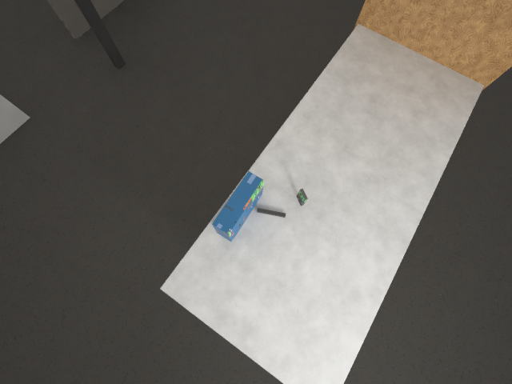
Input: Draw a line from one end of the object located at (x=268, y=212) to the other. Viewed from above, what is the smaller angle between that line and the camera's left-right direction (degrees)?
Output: 11
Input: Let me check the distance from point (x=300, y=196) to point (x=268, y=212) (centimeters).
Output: 11.3
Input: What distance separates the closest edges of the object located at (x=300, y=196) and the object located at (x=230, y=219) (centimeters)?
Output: 11.3
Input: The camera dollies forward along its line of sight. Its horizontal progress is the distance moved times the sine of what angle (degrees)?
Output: 19
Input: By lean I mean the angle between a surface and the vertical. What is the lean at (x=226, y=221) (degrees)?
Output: 90
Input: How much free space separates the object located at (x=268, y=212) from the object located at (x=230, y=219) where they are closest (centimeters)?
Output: 1.1
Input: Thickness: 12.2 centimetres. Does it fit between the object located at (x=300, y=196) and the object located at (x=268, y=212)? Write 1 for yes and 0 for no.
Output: 0
